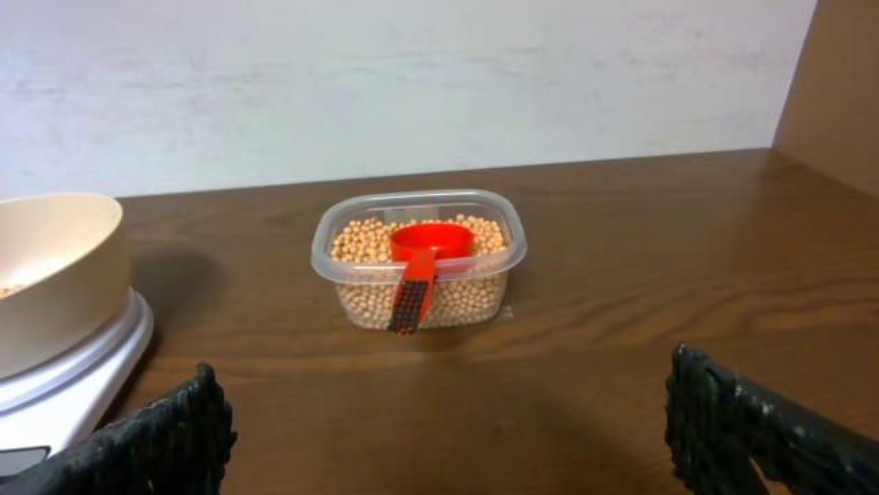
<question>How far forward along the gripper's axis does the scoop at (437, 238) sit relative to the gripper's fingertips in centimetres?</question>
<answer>Roughly 25.4cm ahead of the tips.</answer>
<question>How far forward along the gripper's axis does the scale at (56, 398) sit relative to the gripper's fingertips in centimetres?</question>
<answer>Roughly 14.2cm ahead of the tips.</answer>
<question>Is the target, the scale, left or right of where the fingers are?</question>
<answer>Left, as far as I can tell.</answer>
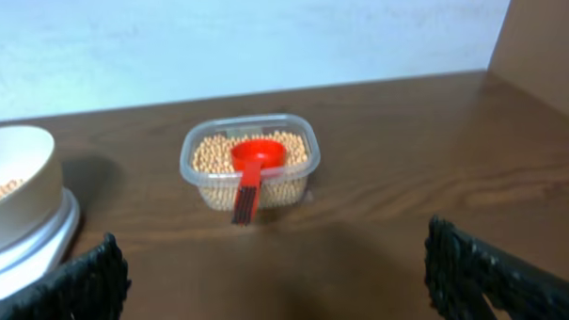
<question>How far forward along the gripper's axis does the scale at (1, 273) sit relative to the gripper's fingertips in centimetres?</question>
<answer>Roughly 14.7cm ahead of the tips.</answer>
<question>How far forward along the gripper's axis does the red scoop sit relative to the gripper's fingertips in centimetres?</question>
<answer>Roughly 27.5cm ahead of the tips.</answer>
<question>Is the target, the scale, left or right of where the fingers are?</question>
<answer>Left, as far as I can tell.</answer>
